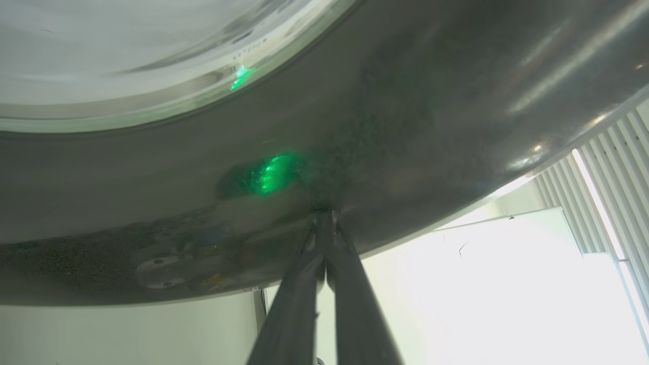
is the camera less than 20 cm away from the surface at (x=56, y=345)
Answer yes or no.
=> No.
